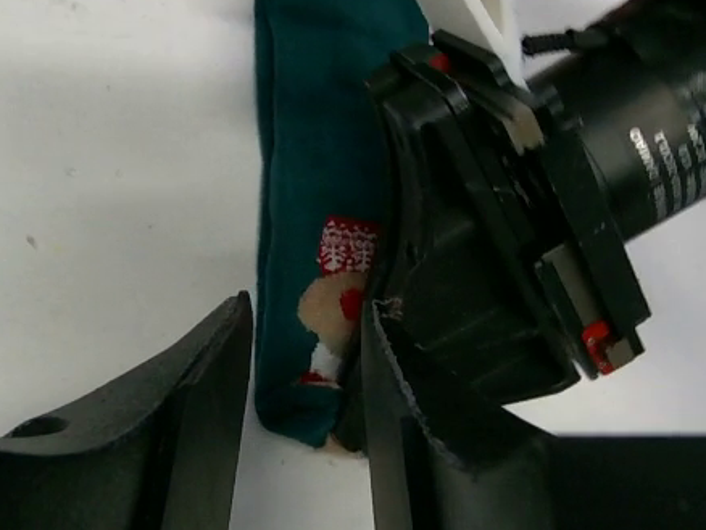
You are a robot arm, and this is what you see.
> distance from camera to the spot at <4, 176>? No need to be exact.
0.18 meters
> Range to the dark teal socks at <308, 153>? No need to be exact.
0.23 meters
> nearer the camera? the spot at <394, 168> or the spot at <242, 152>
The spot at <394, 168>
> Can you tell how far the spot at <542, 418> is from the camera? No need to be exact.
0.30 meters
> need distance the dark teal socks at <308, 153> to the spot at <303, 124>
No need to be exact.
0.01 meters
> I'd like the distance from the camera to the spot at <202, 110>. No need to be exact.
0.22 meters
> How far is the spot at <303, 124> from me, looking through this camera? No need to be exact.
0.23 meters
> Is the spot at <334, 434> less than 0.49 meters out from the lens?
Yes
